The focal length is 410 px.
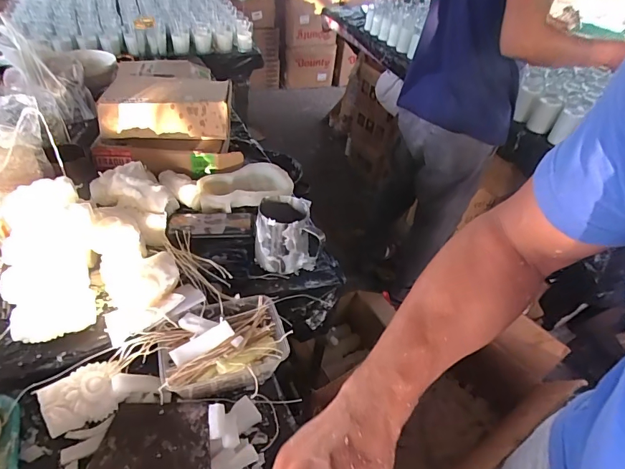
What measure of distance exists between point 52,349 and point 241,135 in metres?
0.67

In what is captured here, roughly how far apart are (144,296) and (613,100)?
557 mm

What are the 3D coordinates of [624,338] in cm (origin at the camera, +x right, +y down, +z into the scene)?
(99.6, 33.4, 137.6)

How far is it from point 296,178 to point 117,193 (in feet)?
3.72

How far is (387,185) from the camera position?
161.2cm

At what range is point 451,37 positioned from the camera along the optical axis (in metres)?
1.12

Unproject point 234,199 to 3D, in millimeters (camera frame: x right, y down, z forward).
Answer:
(-148, -67, 765)

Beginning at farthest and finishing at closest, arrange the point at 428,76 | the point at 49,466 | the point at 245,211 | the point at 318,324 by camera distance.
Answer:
the point at 428,76 → the point at 245,211 → the point at 318,324 → the point at 49,466

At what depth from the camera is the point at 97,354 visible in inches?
20.63

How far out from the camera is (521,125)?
54.33 inches

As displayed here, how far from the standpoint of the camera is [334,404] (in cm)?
35.6

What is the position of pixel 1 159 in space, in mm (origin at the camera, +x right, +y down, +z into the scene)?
(-458, -110, 573)

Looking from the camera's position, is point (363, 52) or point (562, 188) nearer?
point (562, 188)

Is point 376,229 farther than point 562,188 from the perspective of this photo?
Yes

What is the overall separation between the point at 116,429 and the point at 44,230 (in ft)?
0.97

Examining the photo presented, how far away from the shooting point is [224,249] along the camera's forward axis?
705 millimetres

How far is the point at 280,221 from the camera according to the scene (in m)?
0.62

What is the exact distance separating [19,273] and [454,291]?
1.792ft

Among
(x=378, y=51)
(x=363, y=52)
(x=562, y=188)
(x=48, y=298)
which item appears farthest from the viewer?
(x=363, y=52)

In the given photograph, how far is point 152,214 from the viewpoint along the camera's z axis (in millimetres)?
687

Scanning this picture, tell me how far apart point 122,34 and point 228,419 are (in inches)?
51.70

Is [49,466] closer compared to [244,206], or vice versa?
[49,466]

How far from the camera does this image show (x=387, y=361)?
37.3 cm
